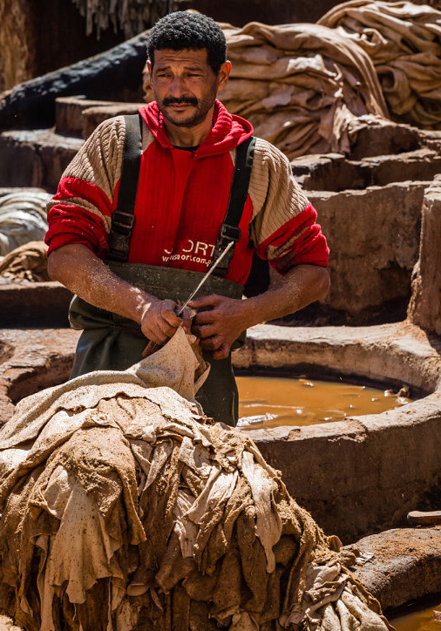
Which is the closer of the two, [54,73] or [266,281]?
[266,281]

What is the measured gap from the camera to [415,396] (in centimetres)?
516

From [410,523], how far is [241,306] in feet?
5.07

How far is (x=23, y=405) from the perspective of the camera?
8.69ft

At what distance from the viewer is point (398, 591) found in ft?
10.7

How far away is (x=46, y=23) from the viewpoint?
1432 cm

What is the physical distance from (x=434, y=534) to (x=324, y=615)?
44.7 inches

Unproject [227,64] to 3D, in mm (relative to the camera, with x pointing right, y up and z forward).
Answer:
(16, 621, 3019)

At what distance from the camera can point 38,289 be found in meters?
6.71

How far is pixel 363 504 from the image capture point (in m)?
4.22

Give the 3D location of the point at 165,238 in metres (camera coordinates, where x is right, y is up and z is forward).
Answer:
(-0.14, 0.19, 3.01)

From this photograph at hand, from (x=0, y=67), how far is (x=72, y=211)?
12337mm

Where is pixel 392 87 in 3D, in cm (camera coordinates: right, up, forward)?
(140, 185, 996)

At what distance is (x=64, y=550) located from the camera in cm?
223

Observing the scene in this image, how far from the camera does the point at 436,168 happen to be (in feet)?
25.1

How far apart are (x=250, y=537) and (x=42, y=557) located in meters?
0.39

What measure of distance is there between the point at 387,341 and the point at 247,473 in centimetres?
313

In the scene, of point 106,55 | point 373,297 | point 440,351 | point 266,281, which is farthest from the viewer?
point 106,55

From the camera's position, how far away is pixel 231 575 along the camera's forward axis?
7.65 feet

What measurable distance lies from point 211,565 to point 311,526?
0.28 m

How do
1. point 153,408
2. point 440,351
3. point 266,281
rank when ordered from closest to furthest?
point 153,408 → point 266,281 → point 440,351

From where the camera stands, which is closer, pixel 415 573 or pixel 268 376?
pixel 415 573

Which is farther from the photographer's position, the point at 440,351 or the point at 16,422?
the point at 440,351
